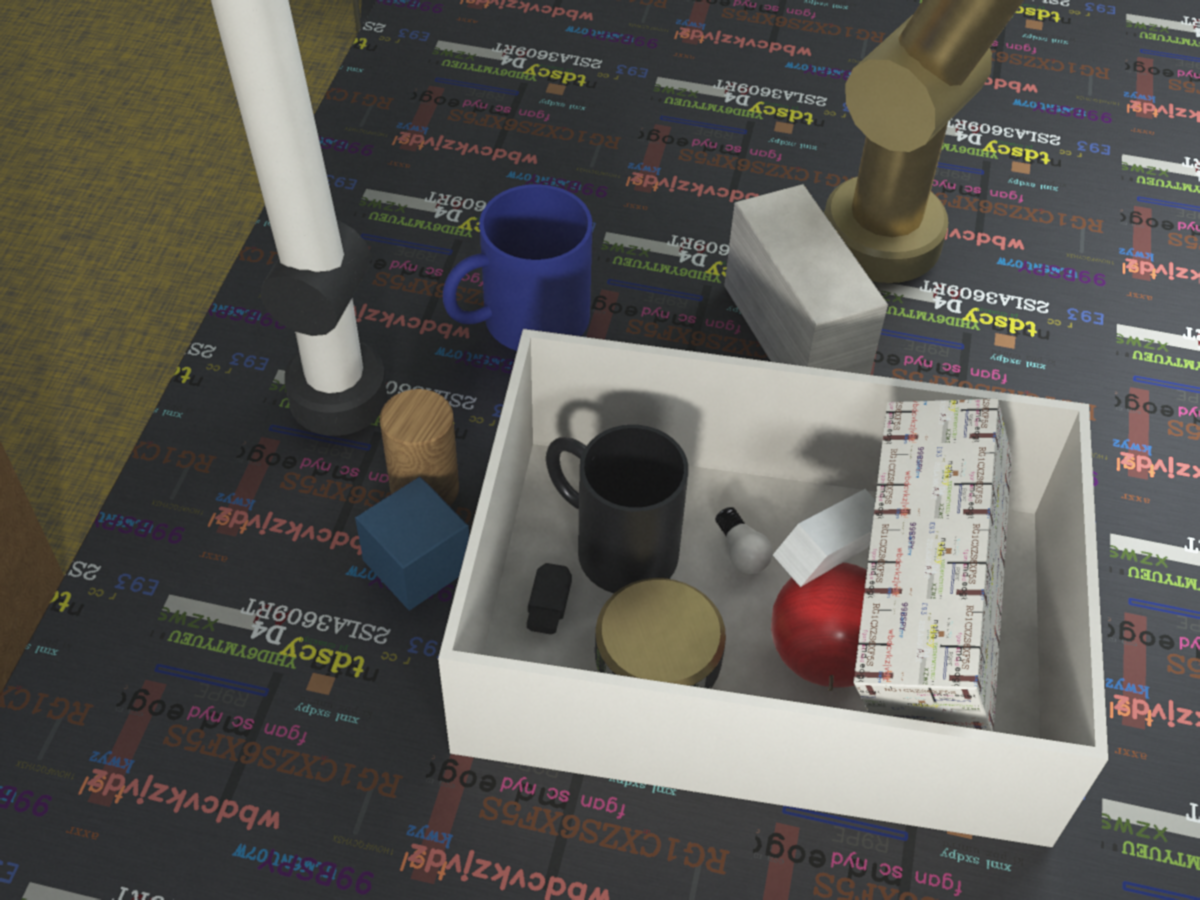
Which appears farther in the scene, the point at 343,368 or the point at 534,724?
the point at 343,368

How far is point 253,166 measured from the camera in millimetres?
2672

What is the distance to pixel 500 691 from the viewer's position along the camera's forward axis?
0.89 metres

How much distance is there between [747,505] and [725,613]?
0.09 meters

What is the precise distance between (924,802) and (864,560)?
198 millimetres

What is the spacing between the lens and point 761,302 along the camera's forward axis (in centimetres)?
115.6

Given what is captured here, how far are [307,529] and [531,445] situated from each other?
0.565ft

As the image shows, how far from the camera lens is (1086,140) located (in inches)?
52.84

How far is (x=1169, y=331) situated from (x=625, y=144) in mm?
481

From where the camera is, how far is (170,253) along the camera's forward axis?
253.6 centimetres

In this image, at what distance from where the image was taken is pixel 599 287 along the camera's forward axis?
3.996 ft

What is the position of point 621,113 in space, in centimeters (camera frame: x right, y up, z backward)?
(1.9, 30.1, -135.1)

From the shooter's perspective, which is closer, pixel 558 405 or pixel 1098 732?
pixel 1098 732

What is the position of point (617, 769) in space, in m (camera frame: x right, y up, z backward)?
(0.011, -0.200, -0.943)

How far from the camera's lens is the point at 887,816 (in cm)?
93.5

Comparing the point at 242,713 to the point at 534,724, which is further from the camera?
the point at 242,713

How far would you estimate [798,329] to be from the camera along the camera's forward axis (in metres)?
1.10
